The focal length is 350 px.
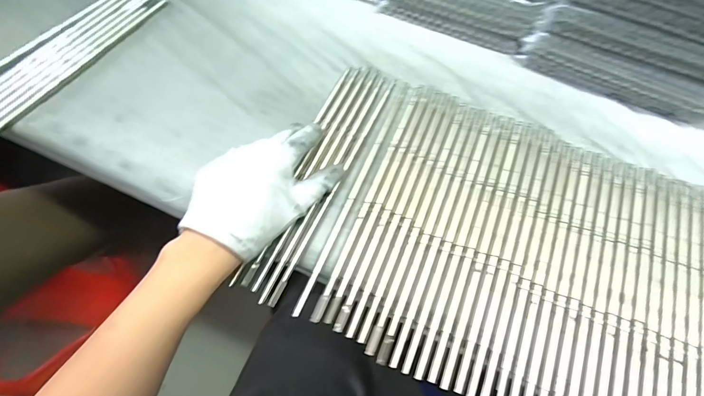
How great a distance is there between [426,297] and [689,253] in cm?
23.8

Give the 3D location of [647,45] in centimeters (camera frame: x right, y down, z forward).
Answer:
(27.4, -14.2, 32.7)

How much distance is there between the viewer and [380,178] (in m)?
0.334

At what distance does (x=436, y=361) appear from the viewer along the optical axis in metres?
0.269

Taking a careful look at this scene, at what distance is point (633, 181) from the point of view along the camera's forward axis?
33.8 centimetres

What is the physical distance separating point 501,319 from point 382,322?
0.311 feet

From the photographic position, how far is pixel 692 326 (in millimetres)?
281

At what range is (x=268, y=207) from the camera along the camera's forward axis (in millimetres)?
275

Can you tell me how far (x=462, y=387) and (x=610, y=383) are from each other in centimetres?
11.1

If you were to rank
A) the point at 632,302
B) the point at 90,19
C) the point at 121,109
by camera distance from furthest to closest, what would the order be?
the point at 90,19, the point at 121,109, the point at 632,302

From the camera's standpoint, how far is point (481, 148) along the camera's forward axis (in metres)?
0.350

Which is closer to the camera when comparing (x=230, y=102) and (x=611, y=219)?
(x=611, y=219)

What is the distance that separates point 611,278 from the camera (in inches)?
11.66

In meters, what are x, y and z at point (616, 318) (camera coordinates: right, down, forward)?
(0.213, 0.097, 0.283)

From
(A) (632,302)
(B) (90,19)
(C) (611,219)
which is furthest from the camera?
(B) (90,19)

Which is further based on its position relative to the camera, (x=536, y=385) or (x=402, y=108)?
(x=402, y=108)

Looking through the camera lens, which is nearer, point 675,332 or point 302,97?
point 675,332

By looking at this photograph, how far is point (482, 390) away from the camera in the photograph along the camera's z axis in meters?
0.261

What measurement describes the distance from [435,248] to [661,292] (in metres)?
0.188

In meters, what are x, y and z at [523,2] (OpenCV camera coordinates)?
(0.171, -0.195, 0.352)

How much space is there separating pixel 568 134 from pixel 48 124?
1.785ft

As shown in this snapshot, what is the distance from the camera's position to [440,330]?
10.94 inches

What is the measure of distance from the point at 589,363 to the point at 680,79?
0.921 ft
